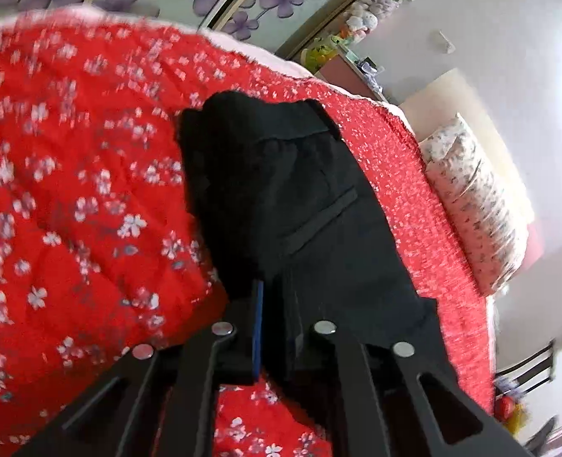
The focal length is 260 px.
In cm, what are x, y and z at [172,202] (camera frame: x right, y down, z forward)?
(-5.4, -1.3, 12.0)

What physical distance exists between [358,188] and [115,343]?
21.9 centimetres

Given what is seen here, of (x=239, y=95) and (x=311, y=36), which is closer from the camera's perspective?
(x=239, y=95)

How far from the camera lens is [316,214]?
0.534 feet

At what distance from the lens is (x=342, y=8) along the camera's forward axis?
1.27m

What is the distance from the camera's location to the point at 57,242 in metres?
0.07

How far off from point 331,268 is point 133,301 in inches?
4.52

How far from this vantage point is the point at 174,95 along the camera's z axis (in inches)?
5.84

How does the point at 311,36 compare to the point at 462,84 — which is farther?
the point at 311,36

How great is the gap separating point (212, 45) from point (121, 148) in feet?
0.57

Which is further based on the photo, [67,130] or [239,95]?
[239,95]

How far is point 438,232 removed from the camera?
0.69 m

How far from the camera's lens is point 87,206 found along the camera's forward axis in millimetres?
85

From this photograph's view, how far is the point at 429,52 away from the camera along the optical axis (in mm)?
1219

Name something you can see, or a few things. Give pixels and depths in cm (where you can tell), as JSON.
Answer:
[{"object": "red floral bedspread", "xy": [42, 192]}, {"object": "black pants", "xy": [296, 210], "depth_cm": 15.0}]

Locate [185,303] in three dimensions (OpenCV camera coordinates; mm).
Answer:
(-42, 34, 104)

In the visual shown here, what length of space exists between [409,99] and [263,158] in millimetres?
1682

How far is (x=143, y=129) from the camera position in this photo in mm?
119
